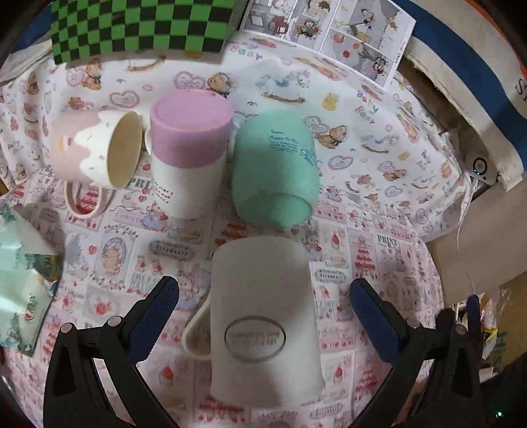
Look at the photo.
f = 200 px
1. Set the gripper width for the teal mug near [275, 174]: how wide is it, in centimeters?
approximately 7.6 centimeters
2. How far away does the pink mug near [96, 147] sit from the point where this was shot, in centimeters?
approximately 12.2 centimeters
